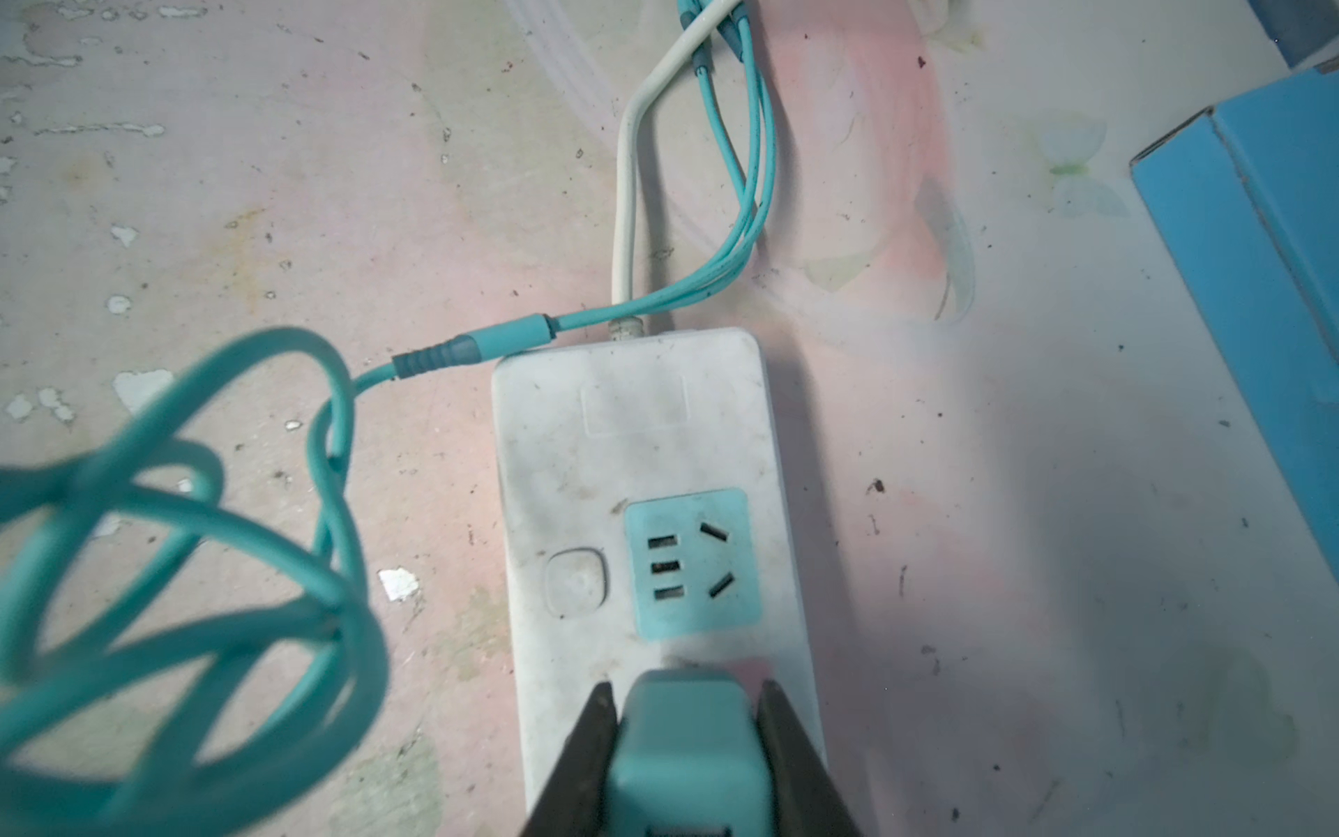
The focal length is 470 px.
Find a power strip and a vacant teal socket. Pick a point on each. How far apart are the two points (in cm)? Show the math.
Power strip: pixel (630, 448), depth ≈ 12.5 cm
Vacant teal socket: pixel (692, 562), depth ≈ 12.1 cm
Gap in the image plane ≈ 3.2 cm
Depth gap = 12.5 − 12.1 = 0.4 cm
Total distance = √(gap in the image plane² + depth gap²) = √(3.2² + 0.4²) = 3.2 cm
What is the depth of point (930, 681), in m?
0.15
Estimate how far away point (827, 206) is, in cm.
17.5
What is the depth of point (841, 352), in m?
0.17
